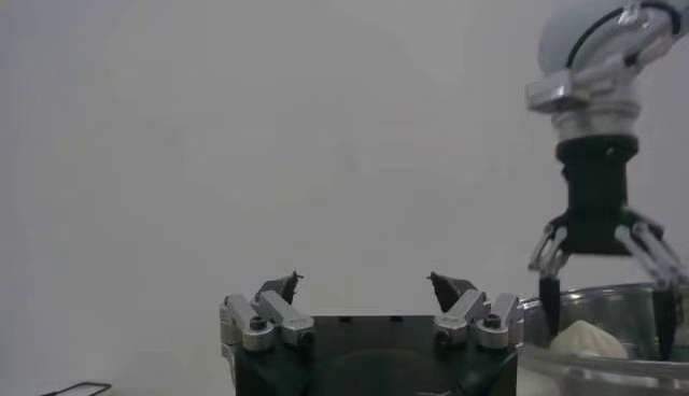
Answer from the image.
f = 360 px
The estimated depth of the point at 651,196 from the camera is sixty-nine centimetres.
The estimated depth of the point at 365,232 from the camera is sixty-seven centimetres.
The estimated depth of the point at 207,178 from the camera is sixty-six centimetres.
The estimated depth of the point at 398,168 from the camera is sixty-seven centimetres.
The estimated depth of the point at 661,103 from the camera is seventy centimetres.
